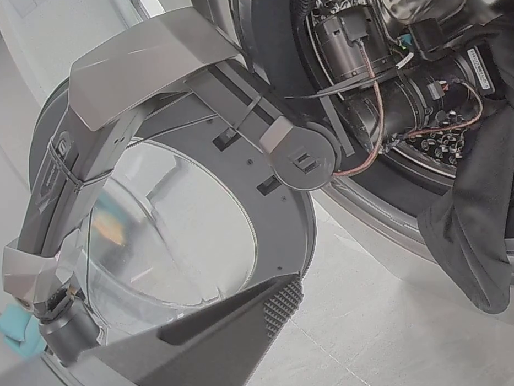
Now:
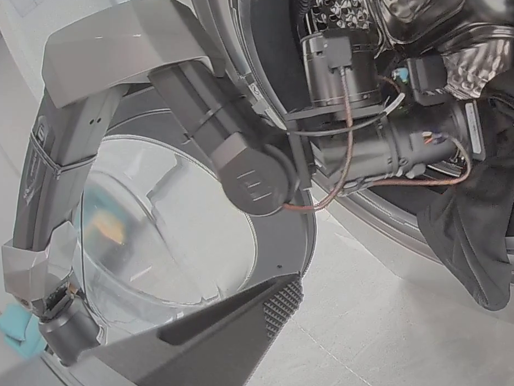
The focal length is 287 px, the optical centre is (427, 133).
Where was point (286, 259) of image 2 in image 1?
[286, 261]
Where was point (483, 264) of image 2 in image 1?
[484, 265]
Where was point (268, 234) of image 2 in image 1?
[268, 235]
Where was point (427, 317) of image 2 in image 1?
[427, 318]
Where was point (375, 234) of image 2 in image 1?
[375, 235]
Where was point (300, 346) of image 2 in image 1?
[300, 347]
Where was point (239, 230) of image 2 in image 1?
[239, 231]
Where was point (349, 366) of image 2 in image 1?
[349, 368]
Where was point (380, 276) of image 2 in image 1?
[380, 277]
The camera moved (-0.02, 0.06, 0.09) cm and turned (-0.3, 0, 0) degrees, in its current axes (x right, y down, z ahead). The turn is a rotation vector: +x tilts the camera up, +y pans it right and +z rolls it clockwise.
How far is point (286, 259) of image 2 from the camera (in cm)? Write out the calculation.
Match in image 1: (286, 261)
Lens distortion: too large to triangulate
Estimated depth: about 37.1 cm
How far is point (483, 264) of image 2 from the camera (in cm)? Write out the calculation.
Match in image 1: (484, 265)
Lens distortion: too large to triangulate
Estimated depth: about 23.8 cm
